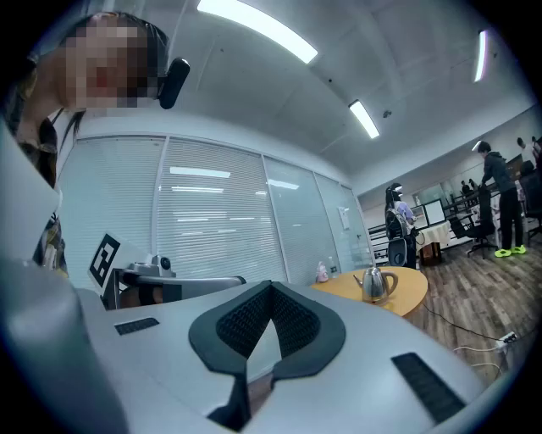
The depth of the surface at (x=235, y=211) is 115 cm.
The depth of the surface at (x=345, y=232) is 225 cm.
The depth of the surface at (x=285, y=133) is 216 cm.
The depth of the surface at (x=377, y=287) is 51 cm.
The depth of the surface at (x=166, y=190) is 86 cm.
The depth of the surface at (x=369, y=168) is 301 cm.
